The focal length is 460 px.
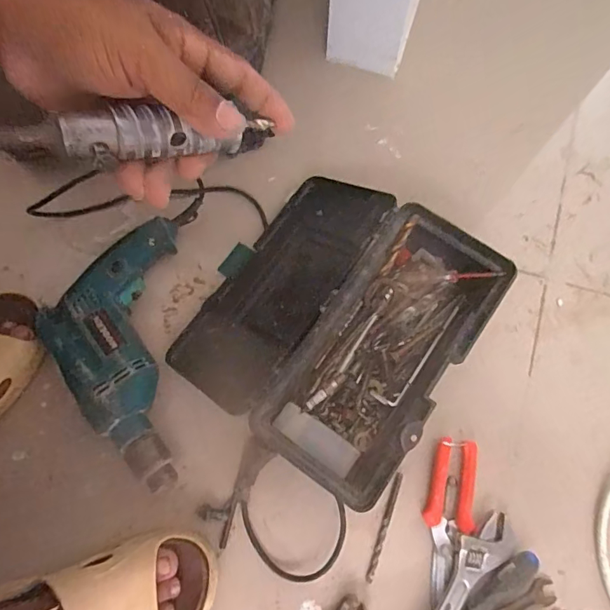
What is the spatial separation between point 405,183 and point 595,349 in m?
0.320

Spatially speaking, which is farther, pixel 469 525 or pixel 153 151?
pixel 469 525

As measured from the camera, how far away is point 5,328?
0.521 metres

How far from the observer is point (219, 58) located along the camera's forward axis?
257 mm

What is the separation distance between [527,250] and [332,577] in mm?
460

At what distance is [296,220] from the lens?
0.577 metres

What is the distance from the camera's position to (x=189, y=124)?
24.7 cm

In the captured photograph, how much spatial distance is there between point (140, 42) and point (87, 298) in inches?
14.71

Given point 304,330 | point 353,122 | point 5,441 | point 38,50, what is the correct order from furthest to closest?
1. point 353,122
2. point 5,441
3. point 304,330
4. point 38,50

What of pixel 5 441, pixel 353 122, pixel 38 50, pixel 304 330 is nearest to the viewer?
pixel 38 50

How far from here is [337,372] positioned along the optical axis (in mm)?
526

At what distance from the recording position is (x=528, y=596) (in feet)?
1.542

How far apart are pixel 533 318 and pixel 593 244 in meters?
0.138

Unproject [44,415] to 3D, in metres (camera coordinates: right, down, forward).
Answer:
(-0.302, 0.128, 0.530)

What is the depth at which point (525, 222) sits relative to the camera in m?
0.611

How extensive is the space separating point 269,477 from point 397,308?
9.55 inches

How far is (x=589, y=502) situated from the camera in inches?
20.10

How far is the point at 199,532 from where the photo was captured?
1.613 feet

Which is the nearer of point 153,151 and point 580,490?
point 153,151

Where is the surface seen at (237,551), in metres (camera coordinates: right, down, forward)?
(-0.073, 0.267, 0.496)

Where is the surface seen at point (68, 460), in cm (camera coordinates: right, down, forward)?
(-26.7, 17.7, 51.8)

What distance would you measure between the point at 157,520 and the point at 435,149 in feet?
1.940

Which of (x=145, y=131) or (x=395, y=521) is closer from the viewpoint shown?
(x=145, y=131)
